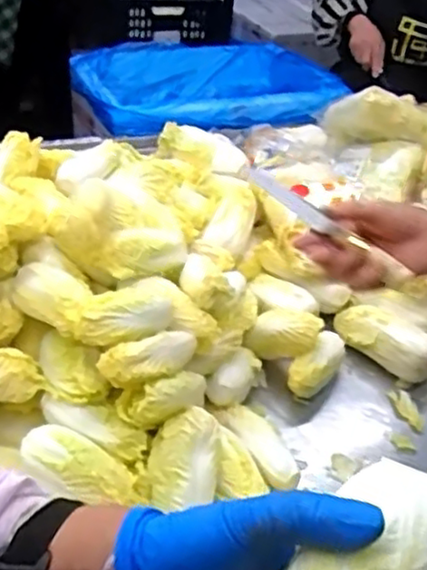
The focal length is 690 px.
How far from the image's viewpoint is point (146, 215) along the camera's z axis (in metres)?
0.91

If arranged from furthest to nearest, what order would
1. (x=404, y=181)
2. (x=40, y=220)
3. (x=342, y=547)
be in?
(x=404, y=181) > (x=40, y=220) > (x=342, y=547)

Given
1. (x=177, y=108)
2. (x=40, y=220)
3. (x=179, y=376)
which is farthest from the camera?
(x=177, y=108)

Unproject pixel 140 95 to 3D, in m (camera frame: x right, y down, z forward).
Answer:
(-0.171, -0.447, 1.607)

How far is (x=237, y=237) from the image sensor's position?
104.8cm

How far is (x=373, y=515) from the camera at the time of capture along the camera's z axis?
0.31m

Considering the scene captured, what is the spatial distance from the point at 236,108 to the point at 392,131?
1.739ft

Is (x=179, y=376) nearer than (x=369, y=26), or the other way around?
(x=179, y=376)

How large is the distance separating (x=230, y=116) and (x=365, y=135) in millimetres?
472

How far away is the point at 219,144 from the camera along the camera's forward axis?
1326mm

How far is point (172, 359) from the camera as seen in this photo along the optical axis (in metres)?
0.76

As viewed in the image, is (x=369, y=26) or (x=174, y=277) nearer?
(x=174, y=277)

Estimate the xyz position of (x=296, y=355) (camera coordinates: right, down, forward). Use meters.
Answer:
(0.112, 0.092, 0.936)

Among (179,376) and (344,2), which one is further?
(344,2)

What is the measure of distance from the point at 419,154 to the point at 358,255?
519mm

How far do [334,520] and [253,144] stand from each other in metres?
1.19

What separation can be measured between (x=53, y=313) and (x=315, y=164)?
569 mm

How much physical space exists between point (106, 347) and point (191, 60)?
4.851 feet

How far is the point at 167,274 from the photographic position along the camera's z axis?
34.40 inches

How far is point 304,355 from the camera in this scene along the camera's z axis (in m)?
0.93

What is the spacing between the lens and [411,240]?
2.312 feet

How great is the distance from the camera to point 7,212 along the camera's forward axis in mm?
790

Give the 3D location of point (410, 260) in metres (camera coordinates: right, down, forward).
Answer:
(0.204, -0.027, 0.717)
